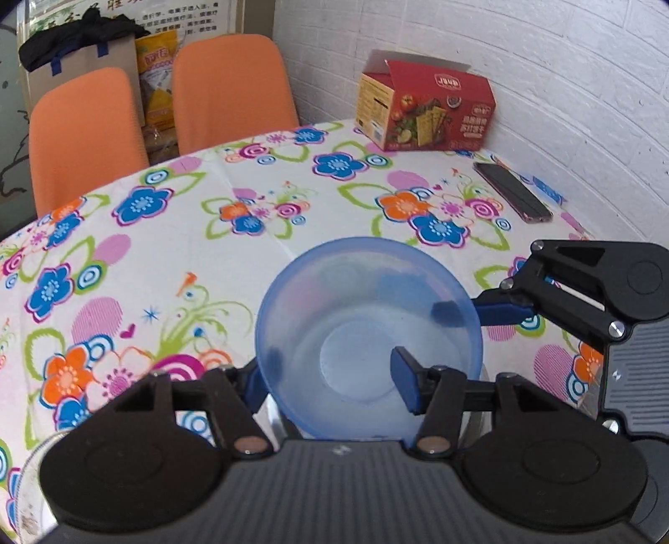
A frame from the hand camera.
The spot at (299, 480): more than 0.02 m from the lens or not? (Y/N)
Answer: Y
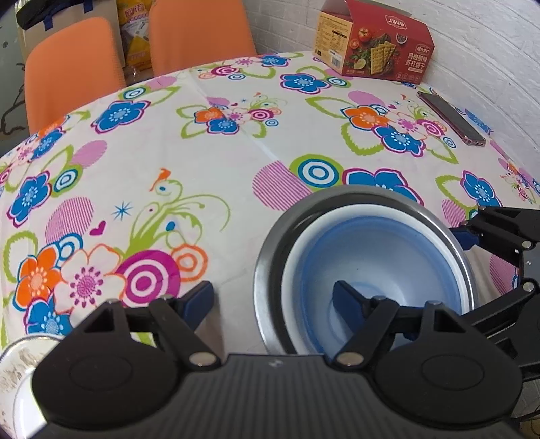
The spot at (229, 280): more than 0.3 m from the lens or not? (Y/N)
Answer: N
